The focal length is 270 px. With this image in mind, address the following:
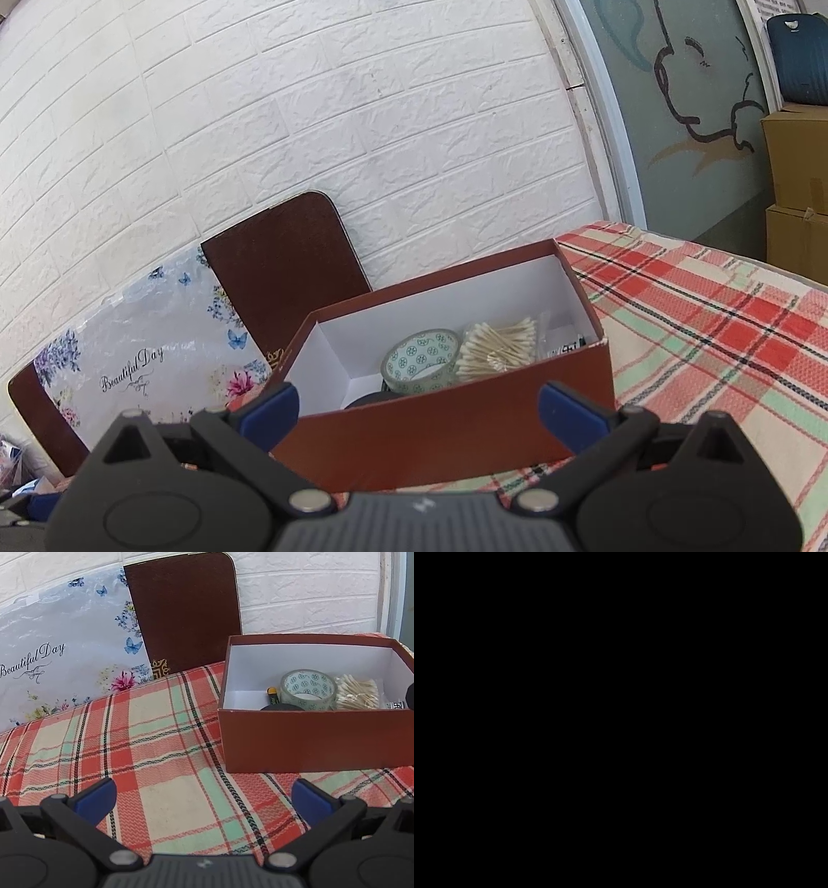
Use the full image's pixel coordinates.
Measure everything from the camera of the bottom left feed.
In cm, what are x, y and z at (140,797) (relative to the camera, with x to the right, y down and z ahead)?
(-8.0, 9.4, 31.2)

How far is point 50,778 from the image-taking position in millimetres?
347

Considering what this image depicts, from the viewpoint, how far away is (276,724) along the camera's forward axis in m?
0.258

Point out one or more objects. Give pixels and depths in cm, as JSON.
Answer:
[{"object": "red-brown open box", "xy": [324, 738], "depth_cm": 26.3}, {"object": "brown board", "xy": [184, 608], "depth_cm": 47.9}, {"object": "patterned tape roll", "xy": [307, 687], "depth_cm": 40.3}]

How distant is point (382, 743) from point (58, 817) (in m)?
0.309

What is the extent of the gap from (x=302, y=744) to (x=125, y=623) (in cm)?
37.4

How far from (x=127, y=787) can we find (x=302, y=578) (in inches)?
21.88

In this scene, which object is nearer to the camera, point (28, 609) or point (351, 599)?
point (28, 609)

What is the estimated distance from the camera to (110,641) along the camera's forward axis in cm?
47.0

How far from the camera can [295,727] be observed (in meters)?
0.257

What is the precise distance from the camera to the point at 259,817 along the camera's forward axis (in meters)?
0.272

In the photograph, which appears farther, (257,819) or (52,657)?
(52,657)

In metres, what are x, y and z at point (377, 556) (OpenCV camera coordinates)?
(0.474, -0.451, 0.529)

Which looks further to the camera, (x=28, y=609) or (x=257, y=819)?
(x=28, y=609)

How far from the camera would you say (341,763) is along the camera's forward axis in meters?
0.289

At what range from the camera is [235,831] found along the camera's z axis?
0.263 meters

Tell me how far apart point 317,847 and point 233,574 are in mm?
513

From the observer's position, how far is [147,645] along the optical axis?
0.497 m
